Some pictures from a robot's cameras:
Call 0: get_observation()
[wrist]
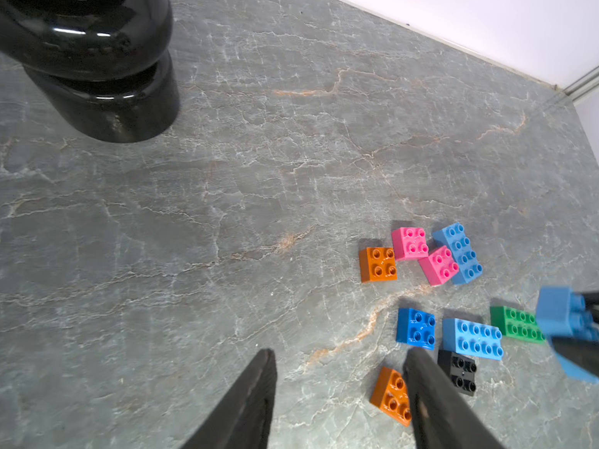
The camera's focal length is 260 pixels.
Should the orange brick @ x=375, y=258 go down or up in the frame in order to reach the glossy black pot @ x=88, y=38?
Up.
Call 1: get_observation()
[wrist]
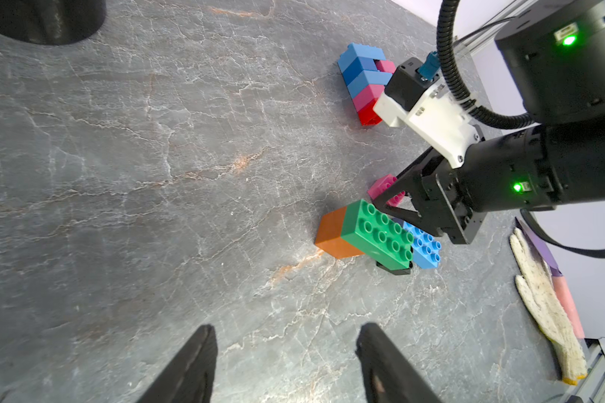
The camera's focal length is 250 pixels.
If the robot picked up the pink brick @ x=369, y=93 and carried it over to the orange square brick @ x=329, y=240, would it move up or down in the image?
Down.
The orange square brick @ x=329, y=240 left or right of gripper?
Right.
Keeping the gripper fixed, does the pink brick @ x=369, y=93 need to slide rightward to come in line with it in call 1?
No.
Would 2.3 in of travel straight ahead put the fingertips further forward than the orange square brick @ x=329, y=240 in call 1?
No.
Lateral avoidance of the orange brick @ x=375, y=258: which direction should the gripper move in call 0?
Left.
